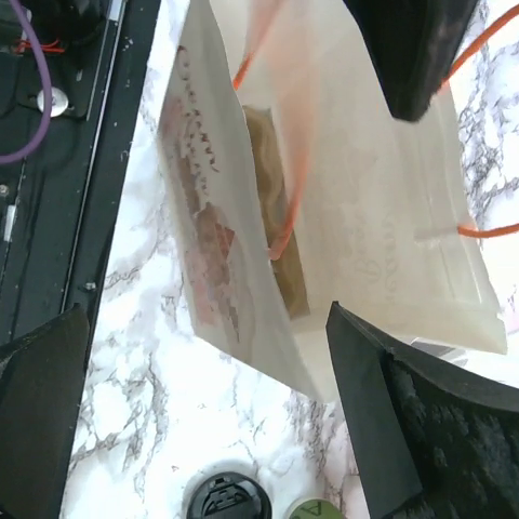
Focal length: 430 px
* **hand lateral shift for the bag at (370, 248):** right: 0.11 m
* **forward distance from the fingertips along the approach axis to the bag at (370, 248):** 0.12 m
